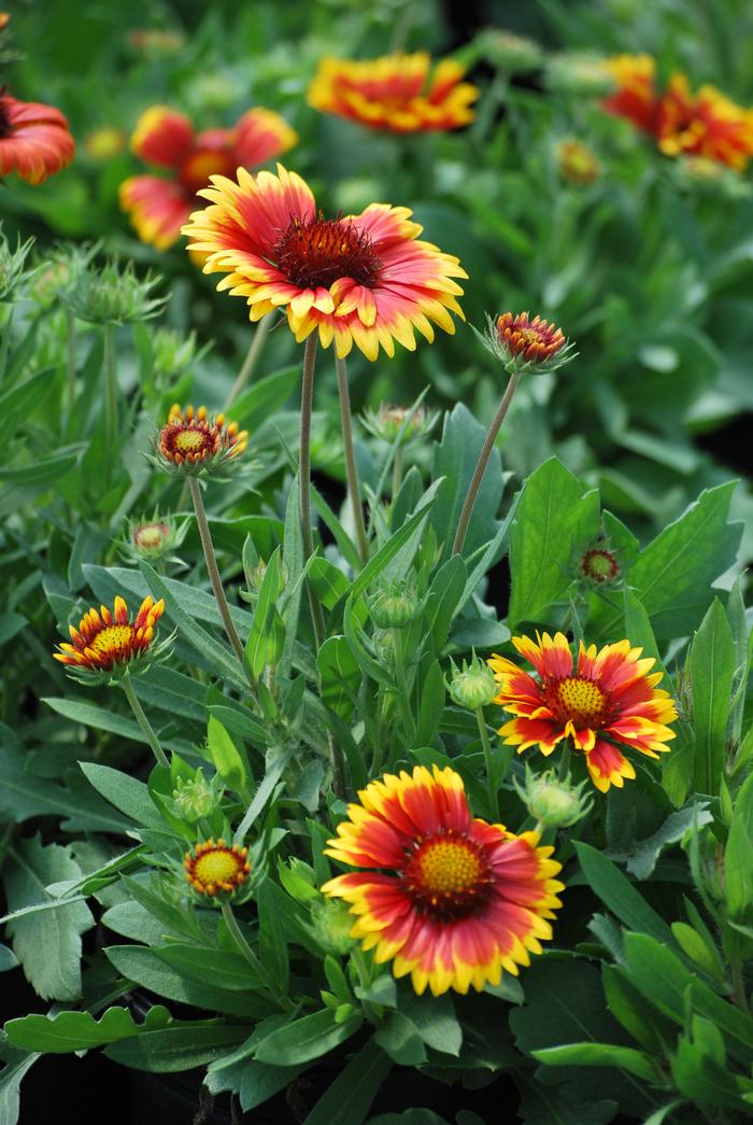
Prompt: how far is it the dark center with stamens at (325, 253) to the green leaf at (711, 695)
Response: 14.7 centimeters

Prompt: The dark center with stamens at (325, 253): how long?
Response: 2.7 centimeters

